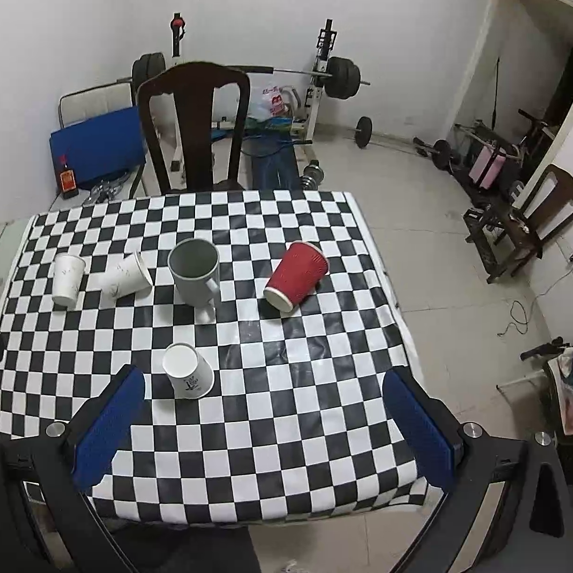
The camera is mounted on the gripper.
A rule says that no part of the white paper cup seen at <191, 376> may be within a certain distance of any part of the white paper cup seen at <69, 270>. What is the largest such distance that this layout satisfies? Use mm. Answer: 250 millimetres
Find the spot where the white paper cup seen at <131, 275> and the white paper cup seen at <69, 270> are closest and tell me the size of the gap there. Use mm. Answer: 64 millimetres
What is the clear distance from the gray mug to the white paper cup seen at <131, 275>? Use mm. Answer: 48 millimetres
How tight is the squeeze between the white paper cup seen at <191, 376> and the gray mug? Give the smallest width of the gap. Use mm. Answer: 94 millimetres
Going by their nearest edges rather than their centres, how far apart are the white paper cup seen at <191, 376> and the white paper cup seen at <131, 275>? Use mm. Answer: 156 millimetres
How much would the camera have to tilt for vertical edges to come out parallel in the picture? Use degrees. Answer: 57°
